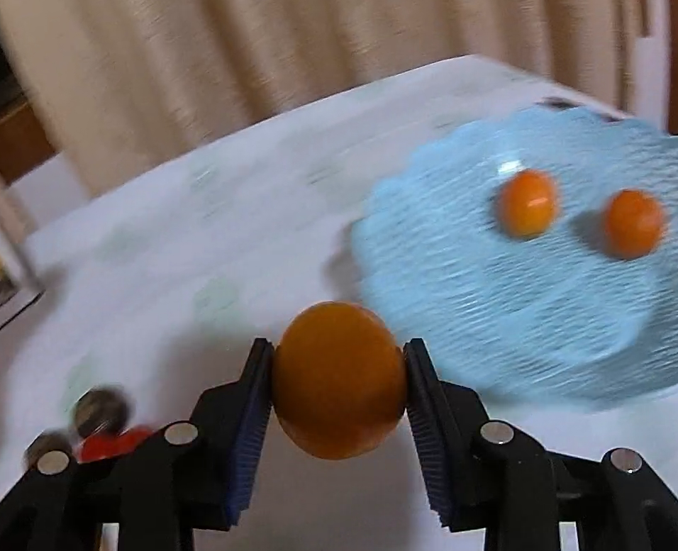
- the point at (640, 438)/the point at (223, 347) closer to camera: The point at (640, 438)
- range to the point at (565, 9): 0.668 metres
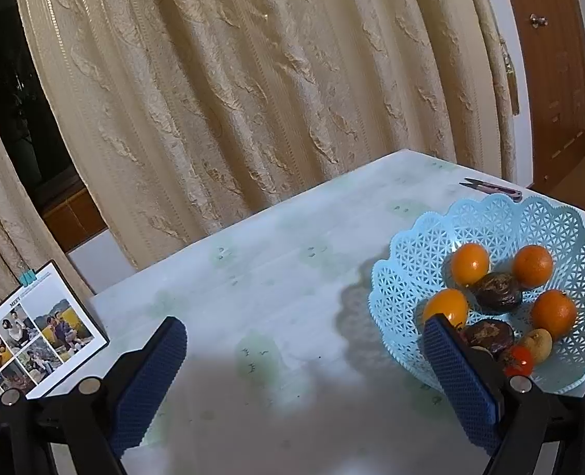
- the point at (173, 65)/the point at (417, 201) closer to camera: The point at (417, 201)
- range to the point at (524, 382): 0.061 metres
